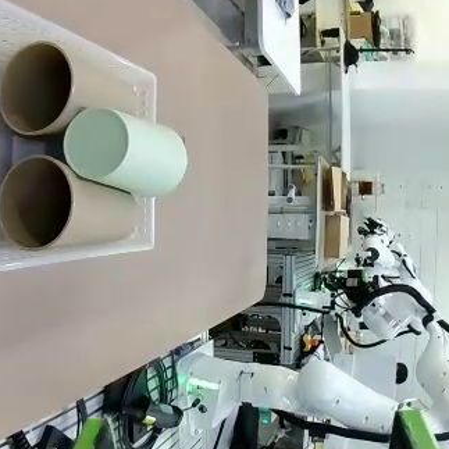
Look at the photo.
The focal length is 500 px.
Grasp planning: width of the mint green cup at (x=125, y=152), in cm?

~6.8 cm

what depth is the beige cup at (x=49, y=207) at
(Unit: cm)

~46.6 cm

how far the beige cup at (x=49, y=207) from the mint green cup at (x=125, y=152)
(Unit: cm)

~10.9 cm

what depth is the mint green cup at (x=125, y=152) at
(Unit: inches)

~16.4 in

